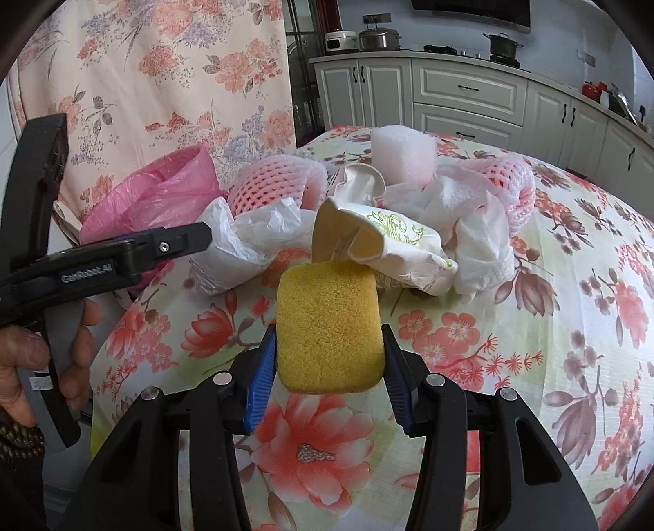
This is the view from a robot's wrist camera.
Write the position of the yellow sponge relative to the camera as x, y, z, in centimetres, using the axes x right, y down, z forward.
(0.1, 3.2, 10.6)
